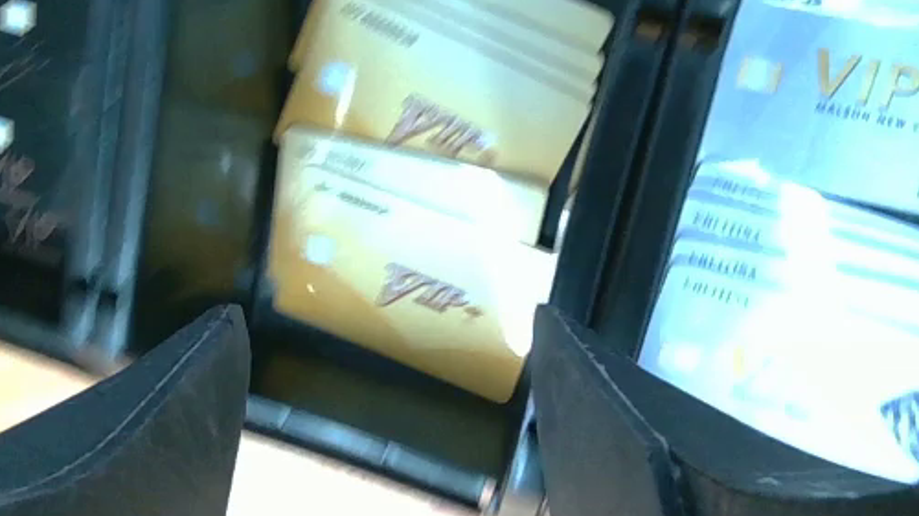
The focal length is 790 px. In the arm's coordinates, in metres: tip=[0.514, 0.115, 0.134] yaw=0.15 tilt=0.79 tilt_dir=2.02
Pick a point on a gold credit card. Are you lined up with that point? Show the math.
Gold credit card: at (397, 87)
Going straight down, the gripper lands at: (469, 249)
Offset right in the picture ≈ -0.023 m
Offset up in the picture ≈ 0.051 m
Picture right, in the arm's axes = (cos(yaw), sin(yaw)) = (cos(0.15), sin(0.15)) = (0.989, 0.149)
Picture up, in the arm's axes = (-sin(yaw), cos(yaw)) = (-0.149, 0.989)
Move = offset right × picture right + offset up × picture up = -0.023 × (0.989, 0.149) + 0.051 × (-0.149, 0.989) = (-0.030, 0.047) m
Target = tip + move = (0.514, 0.115) + (-0.030, 0.047) = (0.484, 0.162) m
Length of the move = √((-0.030)² + 0.047²) = 0.056 m
Lined up (within 0.02 m)? 0.056 ≥ 0.02, so no
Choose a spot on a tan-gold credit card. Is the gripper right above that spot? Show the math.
Tan-gold credit card: at (403, 280)
Going straight down, the gripper lands at: (469, 249)
Offset right in the picture ≈ -0.022 m
Offset up in the picture ≈ -0.011 m
Picture right, in the arm's axes = (cos(yaw), sin(yaw)) = (cos(0.15), sin(0.15)) = (0.989, 0.149)
Picture up, in the arm's axes = (-sin(yaw), cos(yaw)) = (-0.149, 0.989)
Move = offset right × picture right + offset up × picture up = -0.022 × (0.989, 0.149) + (-0.011) × (-0.149, 0.989) = (-0.020, -0.014) m
Target = tip + move = (0.514, 0.115) + (-0.020, -0.014) = (0.494, 0.101) m
Length of the move = √((-0.020)² + (-0.014)²) = 0.024 m
Lined up (within 0.02 m)? 0.024 ≥ 0.02, so no
